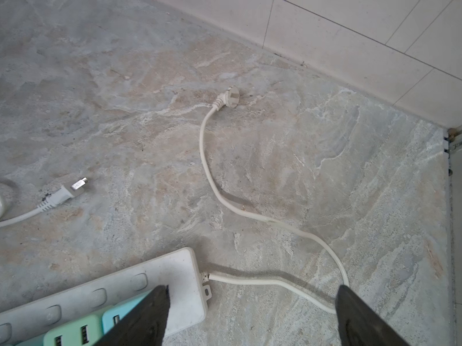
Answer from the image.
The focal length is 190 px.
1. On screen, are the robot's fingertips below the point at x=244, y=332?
No.
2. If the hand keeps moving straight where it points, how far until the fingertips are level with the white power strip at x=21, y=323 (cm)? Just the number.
5.3
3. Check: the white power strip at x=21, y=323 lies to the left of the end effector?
Yes.
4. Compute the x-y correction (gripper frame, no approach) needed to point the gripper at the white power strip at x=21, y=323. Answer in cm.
left: 23.4, then down: 12.0
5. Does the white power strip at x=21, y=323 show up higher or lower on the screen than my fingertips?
Lower.
